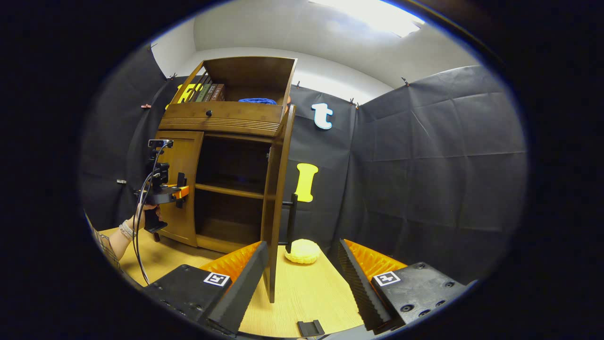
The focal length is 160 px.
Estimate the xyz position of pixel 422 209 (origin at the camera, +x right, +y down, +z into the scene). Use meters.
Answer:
(0.598, 0.205, 0.561)

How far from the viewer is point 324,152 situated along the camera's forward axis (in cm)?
114.9

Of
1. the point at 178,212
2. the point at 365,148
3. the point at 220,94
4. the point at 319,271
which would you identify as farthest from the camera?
the point at 365,148

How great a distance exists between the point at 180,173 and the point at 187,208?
0.500 ft

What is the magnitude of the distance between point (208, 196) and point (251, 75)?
0.908 m

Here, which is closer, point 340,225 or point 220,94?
point 220,94

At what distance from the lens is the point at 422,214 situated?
557 millimetres

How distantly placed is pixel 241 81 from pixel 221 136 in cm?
64.8

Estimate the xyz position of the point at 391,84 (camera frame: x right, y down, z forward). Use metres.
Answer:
(1.652, -1.880, 1.994)

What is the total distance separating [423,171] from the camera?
0.598 m

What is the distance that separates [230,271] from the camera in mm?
80

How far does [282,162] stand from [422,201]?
743 mm

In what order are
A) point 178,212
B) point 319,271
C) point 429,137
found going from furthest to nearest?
point 429,137 > point 319,271 > point 178,212

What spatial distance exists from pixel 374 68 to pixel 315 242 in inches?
113.82

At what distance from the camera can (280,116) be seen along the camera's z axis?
0.498 m

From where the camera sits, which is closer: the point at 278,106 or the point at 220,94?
the point at 278,106

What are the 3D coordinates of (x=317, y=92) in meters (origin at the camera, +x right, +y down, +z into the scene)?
(0.130, -0.825, 1.169)

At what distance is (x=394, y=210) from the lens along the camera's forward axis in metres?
0.725

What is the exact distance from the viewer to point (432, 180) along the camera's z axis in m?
0.546

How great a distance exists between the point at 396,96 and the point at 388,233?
40.93 inches

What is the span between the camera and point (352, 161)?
1168mm

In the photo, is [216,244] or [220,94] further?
[220,94]

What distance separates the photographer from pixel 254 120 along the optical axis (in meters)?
0.481
